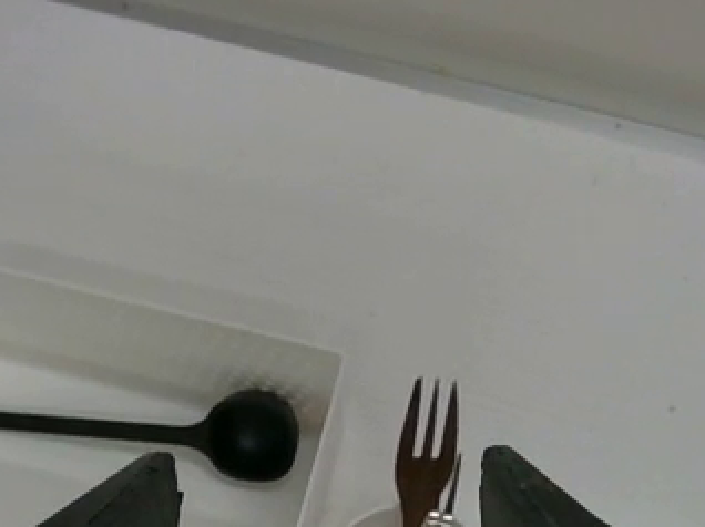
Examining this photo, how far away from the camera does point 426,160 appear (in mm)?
547

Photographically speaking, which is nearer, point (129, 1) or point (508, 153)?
point (508, 153)

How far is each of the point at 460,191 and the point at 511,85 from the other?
100mm

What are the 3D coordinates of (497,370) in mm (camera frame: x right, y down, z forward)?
(80, 59, 479)

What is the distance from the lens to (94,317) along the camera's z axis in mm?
406

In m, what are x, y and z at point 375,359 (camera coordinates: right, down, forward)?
(0.013, 0.053, 0.479)

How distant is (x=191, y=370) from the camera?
0.432m

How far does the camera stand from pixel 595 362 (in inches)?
19.00

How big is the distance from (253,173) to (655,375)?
26.1 centimetres

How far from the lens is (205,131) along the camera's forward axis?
55.3 centimetres

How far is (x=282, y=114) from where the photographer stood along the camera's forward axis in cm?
56.2

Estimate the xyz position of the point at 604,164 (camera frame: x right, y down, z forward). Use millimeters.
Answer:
(156, -60, 550)

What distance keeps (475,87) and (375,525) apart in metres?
0.323

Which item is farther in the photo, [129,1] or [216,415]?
[129,1]

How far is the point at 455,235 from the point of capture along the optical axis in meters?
0.521

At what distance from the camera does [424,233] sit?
0.521m

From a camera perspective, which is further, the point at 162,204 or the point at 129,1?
the point at 129,1

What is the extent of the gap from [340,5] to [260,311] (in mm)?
214

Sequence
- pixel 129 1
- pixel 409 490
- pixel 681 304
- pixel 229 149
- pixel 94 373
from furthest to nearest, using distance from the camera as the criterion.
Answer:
1. pixel 129 1
2. pixel 229 149
3. pixel 681 304
4. pixel 94 373
5. pixel 409 490

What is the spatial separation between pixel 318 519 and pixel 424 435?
0.393ft

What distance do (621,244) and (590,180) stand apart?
0.155ft

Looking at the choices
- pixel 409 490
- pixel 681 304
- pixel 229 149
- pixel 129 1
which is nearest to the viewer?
pixel 409 490

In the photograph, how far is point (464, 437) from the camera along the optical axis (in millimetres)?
458
